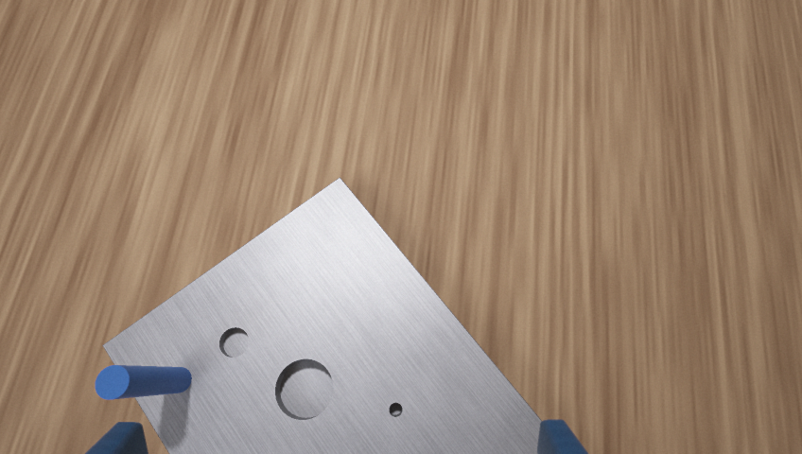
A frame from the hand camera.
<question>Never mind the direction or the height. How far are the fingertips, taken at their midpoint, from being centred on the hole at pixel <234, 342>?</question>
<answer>0.061 metres</answer>
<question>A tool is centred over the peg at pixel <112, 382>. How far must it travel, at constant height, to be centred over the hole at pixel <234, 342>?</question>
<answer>0.026 metres</answer>
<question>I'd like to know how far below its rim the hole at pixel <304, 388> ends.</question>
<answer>0.010 metres</answer>
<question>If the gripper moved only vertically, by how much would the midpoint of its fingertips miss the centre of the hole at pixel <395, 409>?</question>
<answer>0.015 metres</answer>
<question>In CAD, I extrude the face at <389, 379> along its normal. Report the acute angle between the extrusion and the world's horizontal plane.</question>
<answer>90°</answer>
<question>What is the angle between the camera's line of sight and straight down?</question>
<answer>18°</answer>
